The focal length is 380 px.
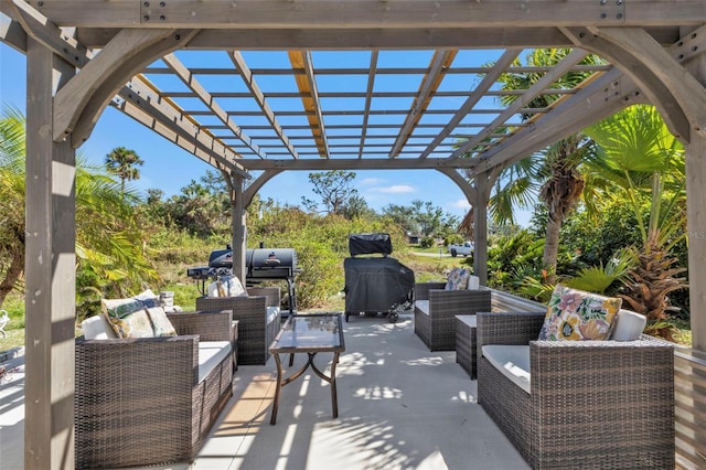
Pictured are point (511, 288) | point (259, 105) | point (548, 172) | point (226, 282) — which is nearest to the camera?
point (259, 105)

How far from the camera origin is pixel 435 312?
4336mm

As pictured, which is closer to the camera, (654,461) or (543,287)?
(654,461)

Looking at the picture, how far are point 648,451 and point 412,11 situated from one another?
2.72m

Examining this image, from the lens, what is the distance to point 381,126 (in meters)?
4.49

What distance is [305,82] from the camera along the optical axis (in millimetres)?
3262

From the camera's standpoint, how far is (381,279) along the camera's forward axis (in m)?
5.96

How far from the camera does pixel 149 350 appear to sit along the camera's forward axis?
2.17m

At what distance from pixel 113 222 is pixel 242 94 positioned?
200cm

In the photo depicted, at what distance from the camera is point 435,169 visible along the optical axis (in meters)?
6.26

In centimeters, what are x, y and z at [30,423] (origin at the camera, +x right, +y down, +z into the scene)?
(-164, 95, 193)

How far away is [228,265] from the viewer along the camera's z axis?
22.0 ft

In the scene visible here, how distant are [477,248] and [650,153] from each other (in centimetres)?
304

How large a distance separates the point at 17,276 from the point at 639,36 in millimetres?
5005

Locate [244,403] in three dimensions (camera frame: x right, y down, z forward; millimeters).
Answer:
(-866, 1341, 3023)

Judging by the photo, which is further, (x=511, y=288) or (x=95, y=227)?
(x=511, y=288)

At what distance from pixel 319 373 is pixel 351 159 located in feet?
13.2

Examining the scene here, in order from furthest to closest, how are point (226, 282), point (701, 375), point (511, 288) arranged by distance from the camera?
point (511, 288), point (226, 282), point (701, 375)

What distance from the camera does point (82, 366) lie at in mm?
2125

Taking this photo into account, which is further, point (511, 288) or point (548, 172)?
point (511, 288)

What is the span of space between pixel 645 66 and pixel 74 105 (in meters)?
3.17

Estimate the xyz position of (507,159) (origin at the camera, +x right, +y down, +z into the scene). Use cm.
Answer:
(210, -102, 514)

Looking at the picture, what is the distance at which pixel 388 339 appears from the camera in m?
4.96
